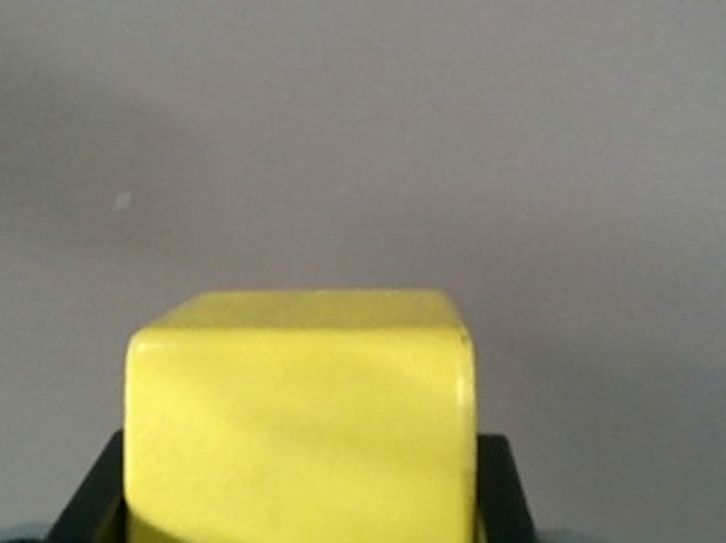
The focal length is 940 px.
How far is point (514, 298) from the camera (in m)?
0.336
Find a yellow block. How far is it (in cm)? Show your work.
Location: (300, 421)
Edge pixels: (126, 486), (473, 486)
Apparent span = 473 - 126 = 347 px
Actual span ≈ 4.9 cm
Distance = focal length · actual span / apparent span = 940 · 4.9 / 347 = 13.3 cm
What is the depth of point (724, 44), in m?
0.315
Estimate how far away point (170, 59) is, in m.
0.328
